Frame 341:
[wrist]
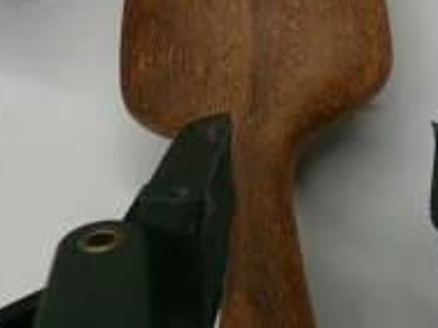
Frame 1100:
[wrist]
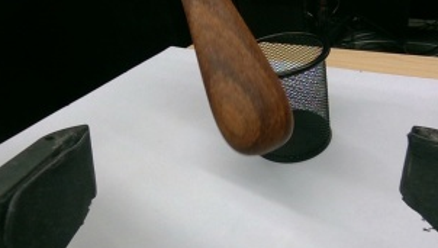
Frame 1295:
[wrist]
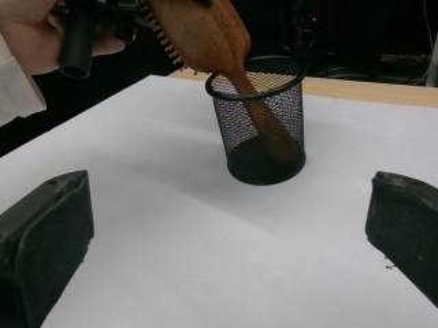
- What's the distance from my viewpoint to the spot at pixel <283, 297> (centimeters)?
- 20.3 centimeters
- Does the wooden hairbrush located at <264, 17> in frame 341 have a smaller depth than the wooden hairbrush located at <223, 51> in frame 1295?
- yes
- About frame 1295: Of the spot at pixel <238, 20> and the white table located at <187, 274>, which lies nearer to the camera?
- the white table located at <187, 274>
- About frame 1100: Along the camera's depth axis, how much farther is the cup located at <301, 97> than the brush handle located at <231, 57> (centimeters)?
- 14.3 centimeters
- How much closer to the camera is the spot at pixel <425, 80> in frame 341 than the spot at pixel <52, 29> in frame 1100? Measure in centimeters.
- 68.0 centimeters
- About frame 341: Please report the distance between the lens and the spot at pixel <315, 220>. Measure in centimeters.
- 14.9 centimeters
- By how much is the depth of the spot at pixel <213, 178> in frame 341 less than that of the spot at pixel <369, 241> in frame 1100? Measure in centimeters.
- 14.2 centimeters
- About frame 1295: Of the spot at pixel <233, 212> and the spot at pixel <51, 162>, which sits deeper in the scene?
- the spot at pixel <51, 162>
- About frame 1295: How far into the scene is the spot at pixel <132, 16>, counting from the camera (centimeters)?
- 28.5 centimeters
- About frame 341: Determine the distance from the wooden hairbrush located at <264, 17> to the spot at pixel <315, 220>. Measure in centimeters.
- 6.1 centimeters
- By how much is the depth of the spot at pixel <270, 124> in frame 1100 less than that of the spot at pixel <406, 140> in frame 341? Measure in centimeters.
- 3.8 centimeters
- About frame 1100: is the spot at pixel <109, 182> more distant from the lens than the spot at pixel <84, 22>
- no
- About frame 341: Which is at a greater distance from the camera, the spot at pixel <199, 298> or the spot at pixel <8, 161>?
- the spot at pixel <8, 161>
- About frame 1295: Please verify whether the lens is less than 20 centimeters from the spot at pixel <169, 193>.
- no
